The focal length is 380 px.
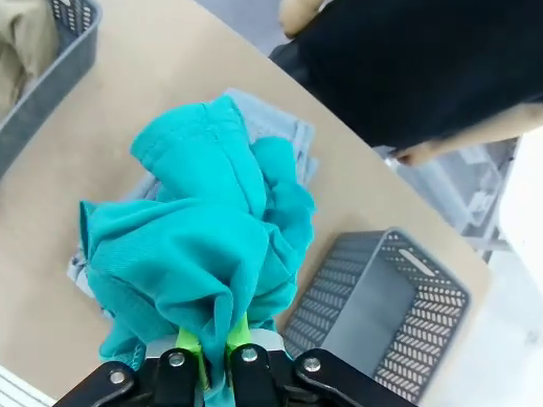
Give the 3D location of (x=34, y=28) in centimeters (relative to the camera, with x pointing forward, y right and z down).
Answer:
(32.5, -26.0, -19.1)

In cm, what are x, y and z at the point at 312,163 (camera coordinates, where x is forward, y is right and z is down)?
(53.0, 5.7, -5.6)

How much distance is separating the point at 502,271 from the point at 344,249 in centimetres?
171.9

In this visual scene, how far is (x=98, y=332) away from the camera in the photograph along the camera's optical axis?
1.502ft

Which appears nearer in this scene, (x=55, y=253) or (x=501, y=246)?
(x=55, y=253)

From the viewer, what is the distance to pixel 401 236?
1.621ft

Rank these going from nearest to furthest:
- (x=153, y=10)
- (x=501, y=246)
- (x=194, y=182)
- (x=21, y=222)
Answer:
1. (x=194, y=182)
2. (x=21, y=222)
3. (x=153, y=10)
4. (x=501, y=246)

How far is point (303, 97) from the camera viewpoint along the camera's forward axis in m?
0.575

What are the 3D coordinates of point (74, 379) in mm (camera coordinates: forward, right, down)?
(440, -278, 241)

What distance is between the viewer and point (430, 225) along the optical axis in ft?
2.190

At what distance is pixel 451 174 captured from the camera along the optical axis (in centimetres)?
181.5

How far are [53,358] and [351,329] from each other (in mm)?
462

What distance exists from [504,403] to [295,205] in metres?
1.766

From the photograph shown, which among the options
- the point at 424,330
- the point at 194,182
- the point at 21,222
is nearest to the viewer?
the point at 194,182

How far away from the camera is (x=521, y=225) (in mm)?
799

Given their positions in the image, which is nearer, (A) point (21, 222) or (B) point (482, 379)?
(A) point (21, 222)

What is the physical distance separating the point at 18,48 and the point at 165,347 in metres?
0.395

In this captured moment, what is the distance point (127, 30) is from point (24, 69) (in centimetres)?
16.8

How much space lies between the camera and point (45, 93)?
1.199 feet

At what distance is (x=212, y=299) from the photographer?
11.6cm

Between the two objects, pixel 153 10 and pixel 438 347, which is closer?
pixel 153 10

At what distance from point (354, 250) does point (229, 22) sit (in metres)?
1.274

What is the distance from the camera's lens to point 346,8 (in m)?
0.539
